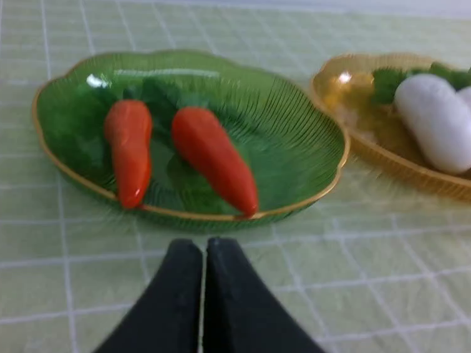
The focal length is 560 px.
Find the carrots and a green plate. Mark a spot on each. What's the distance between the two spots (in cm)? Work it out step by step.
Carrots: pixel (129, 151), depth: about 37.3 cm
Green plate: pixel (292, 140), depth: about 49.2 cm
Offset in the image plane: about 12.9 cm
Depth offset = 49.2 - 37.3 = 11.9 cm
Total distance = sqrt(offset in the image plane^2 + depth offset^2) = sqrt(12.9^2 + 11.9^2) = 17.6 cm
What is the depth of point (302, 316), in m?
0.340
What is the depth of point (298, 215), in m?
0.416
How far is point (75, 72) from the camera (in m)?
0.481
